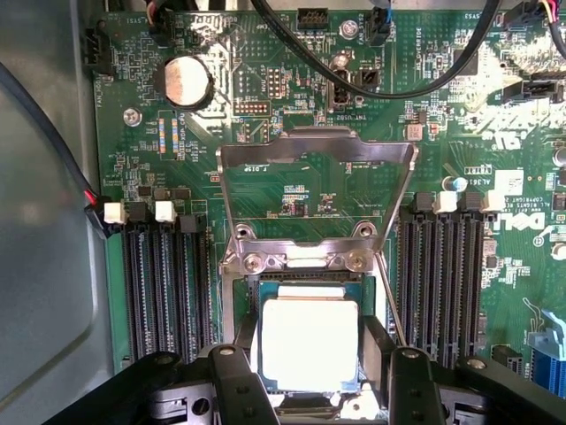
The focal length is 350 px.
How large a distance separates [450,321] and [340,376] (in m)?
0.06

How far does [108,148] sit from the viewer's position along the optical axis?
0.498 feet

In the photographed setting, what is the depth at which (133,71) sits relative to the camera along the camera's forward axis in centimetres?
14.9

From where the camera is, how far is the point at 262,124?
0.15m

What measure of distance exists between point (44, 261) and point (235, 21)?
0.395 feet

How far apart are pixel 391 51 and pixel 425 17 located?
0.02m

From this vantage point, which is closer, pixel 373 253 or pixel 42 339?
pixel 42 339

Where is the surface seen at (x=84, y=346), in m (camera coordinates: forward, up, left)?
(0.143, -0.054, 0.082)

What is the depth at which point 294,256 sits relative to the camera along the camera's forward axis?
0.15 metres

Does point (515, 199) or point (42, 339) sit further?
point (515, 199)

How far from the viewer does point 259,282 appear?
0.508 feet

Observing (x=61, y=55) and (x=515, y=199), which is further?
(x=515, y=199)

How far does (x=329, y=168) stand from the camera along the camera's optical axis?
0.15m

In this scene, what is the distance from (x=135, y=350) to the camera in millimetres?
160

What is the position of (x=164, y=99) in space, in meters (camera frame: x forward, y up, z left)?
(0.149, 0.050, 0.051)

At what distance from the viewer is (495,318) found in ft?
0.54

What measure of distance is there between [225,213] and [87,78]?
81 mm
